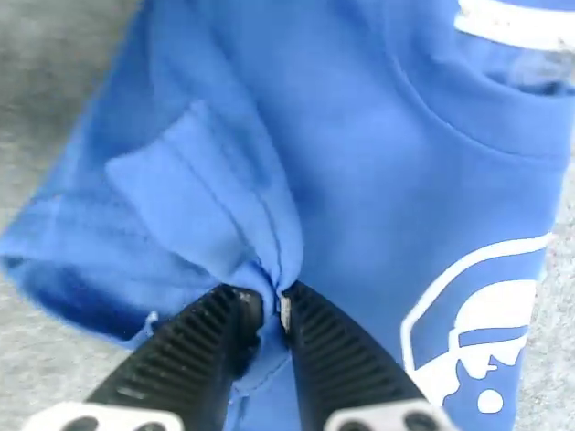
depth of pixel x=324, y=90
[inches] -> 5.2 in, roughly.
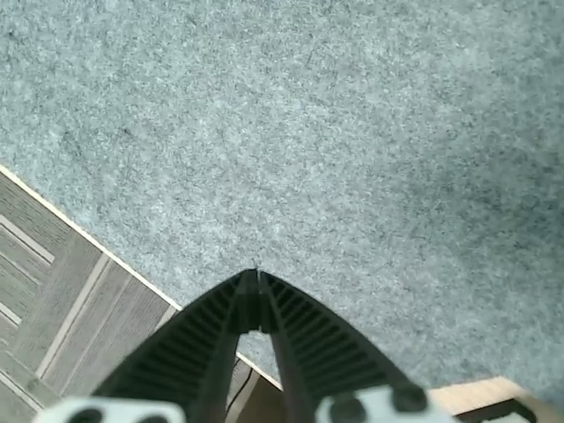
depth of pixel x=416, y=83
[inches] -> 8.6 in, roughly.
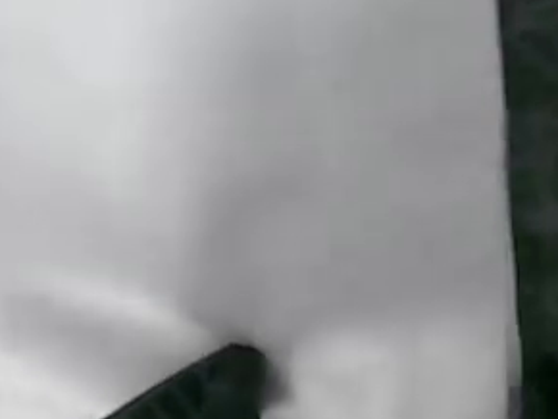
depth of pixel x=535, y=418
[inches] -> 4.4 in, roughly.
